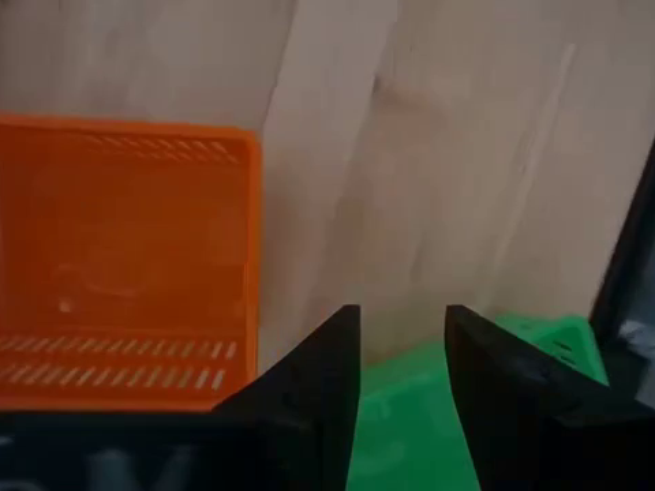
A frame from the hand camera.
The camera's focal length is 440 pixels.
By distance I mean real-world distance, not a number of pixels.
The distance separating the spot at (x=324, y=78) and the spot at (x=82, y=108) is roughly 11.9 centimetres.
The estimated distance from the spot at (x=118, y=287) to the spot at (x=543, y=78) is 24.5 centimetres.
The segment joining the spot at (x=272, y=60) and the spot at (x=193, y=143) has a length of 6.1 centimetres.
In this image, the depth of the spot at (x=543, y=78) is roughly 21.8 centimetres.
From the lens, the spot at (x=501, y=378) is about 7.0 centimetres away.
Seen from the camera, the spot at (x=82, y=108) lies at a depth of 22.7 centimetres.
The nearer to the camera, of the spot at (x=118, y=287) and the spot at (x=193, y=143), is the spot at (x=193, y=143).
